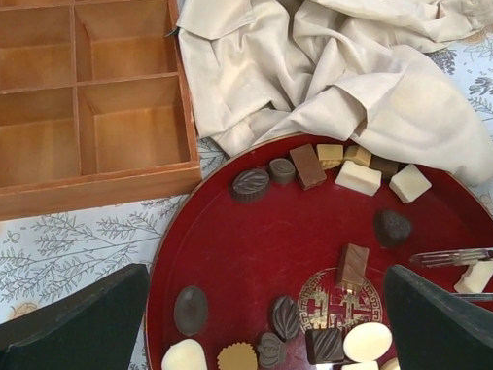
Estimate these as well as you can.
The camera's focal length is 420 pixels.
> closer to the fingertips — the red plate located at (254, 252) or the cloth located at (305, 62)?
The red plate
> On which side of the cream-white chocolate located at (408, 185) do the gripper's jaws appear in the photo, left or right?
Left
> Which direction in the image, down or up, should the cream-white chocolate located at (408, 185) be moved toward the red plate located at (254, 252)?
Down
